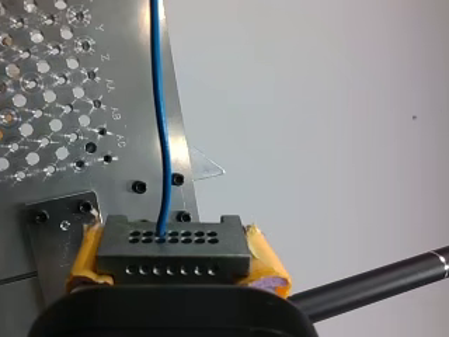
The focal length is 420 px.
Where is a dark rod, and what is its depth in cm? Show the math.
Location: (386, 277)
Edge pixels: (375, 268), (385, 297)
Size in pixels = sqrt((385 - 375)^2 + (297 - 268)^2) = 31 px
True size ≈ 2.9 cm
Distance = focal length * true size / size in pixels = 420 * 2.9 / 31 = 39.3 cm
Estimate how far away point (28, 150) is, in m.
0.29
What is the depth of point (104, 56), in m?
0.30
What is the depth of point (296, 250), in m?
0.40
